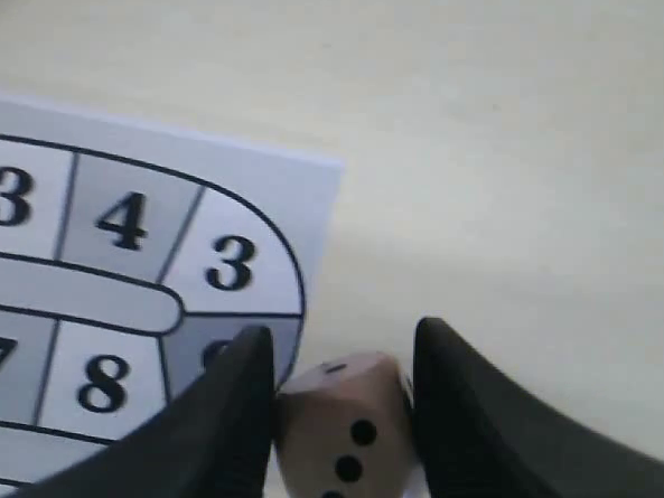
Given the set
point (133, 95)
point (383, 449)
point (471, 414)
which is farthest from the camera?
point (133, 95)

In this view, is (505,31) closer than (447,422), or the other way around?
(447,422)

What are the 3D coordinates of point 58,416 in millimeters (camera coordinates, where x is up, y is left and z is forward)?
(-65, 106, 217)

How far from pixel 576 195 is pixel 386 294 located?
8.6 cm

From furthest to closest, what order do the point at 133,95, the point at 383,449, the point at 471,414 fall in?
the point at 133,95
the point at 383,449
the point at 471,414

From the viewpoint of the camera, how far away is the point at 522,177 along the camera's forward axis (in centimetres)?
22.3

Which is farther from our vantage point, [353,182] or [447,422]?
[353,182]

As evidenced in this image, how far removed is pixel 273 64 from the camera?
8.50 inches

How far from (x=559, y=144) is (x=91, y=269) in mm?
191

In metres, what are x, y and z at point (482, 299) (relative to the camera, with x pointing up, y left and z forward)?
(-0.020, -0.060, 0.225)

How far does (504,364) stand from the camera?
227 millimetres

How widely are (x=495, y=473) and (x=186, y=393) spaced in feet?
0.155

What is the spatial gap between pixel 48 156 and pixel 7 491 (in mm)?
132

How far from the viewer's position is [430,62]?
219mm

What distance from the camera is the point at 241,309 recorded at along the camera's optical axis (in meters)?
0.219

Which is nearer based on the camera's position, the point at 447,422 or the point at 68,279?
the point at 447,422

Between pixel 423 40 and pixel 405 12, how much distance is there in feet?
0.043

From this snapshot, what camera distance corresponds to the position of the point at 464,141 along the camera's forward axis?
221mm

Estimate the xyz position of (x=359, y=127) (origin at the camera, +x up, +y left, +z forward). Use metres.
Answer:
(0.049, -0.011, 0.218)

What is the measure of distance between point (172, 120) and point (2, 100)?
0.212 ft

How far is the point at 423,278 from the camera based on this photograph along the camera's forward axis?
22.3 cm

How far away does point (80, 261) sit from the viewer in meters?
0.214

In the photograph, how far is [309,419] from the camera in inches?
4.35
